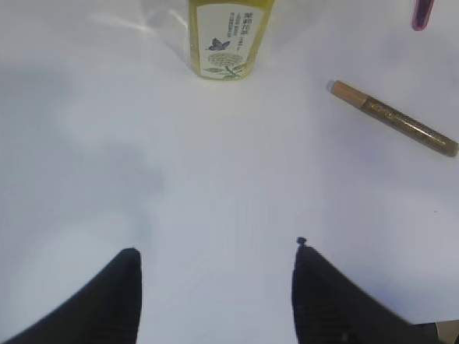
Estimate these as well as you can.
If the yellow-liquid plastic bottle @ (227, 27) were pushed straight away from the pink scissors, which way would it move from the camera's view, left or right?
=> Left
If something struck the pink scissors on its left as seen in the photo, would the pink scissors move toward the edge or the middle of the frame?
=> The edge
